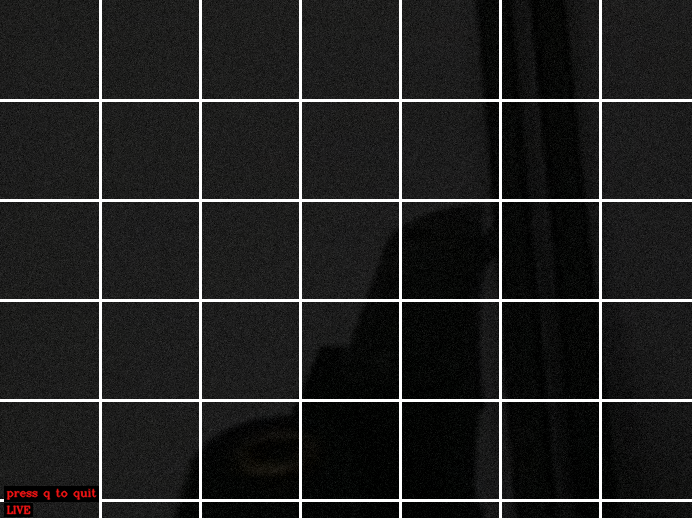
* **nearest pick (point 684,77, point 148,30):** Point 684,77
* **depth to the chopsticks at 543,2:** 15.4 cm
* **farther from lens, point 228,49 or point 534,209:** Point 228,49
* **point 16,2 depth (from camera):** 18.1 cm
